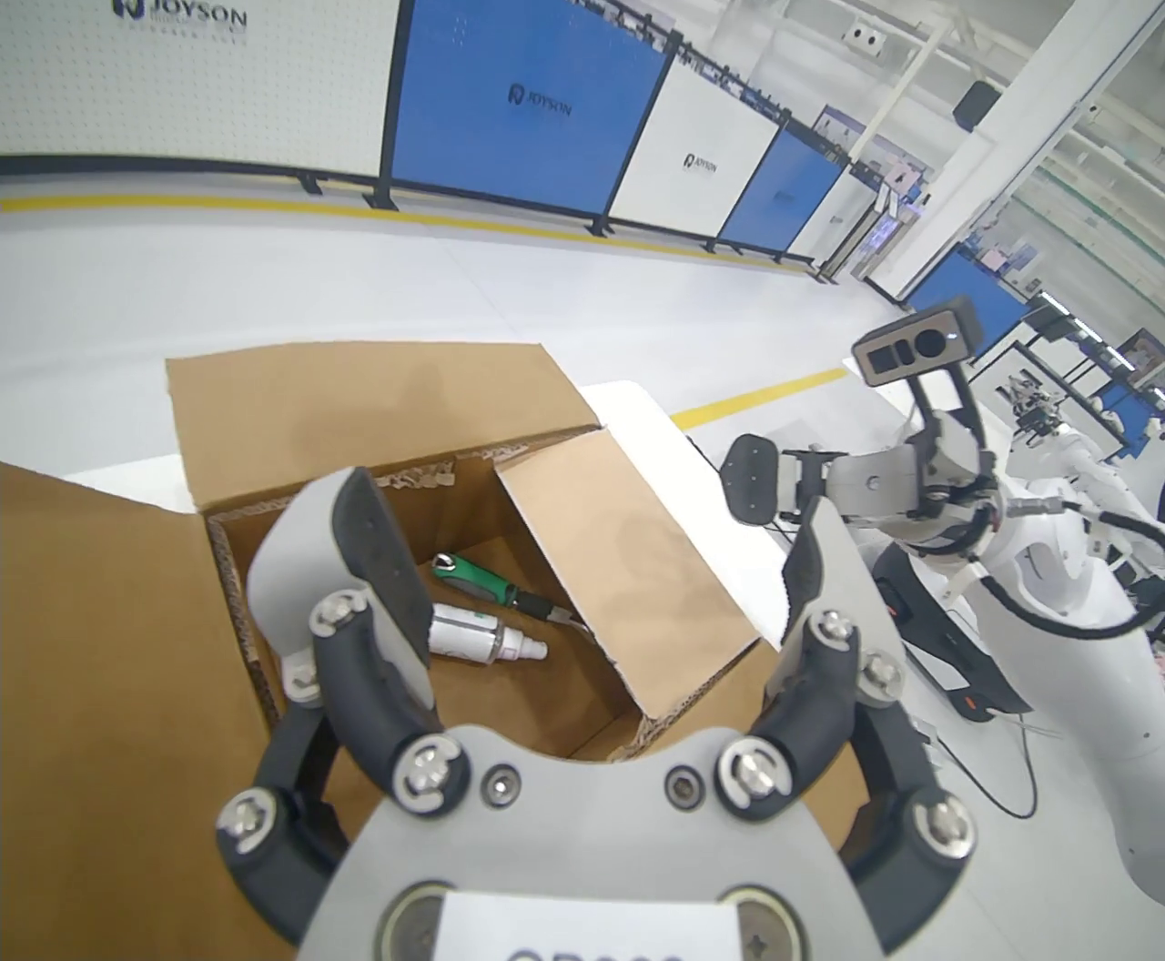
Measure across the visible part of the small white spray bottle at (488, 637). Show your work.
True span ~ 4.0 cm
Opposite edges: (483, 664), (493, 616)
Span in the image = sqrt((493 - 483)**2 + (664 - 616)**2) = 49 px
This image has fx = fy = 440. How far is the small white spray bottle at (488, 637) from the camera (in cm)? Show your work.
Distance = focal length * true span / span in the image = 440 * 4.0 / 49 = 35.9 cm
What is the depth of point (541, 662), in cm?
41.4
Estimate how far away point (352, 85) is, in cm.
168.3
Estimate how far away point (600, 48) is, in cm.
210.6
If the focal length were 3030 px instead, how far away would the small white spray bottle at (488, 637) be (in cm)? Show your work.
Distance = focal length * true span / span in the image = 3030 * 4.0 / 49 = 247.3 cm
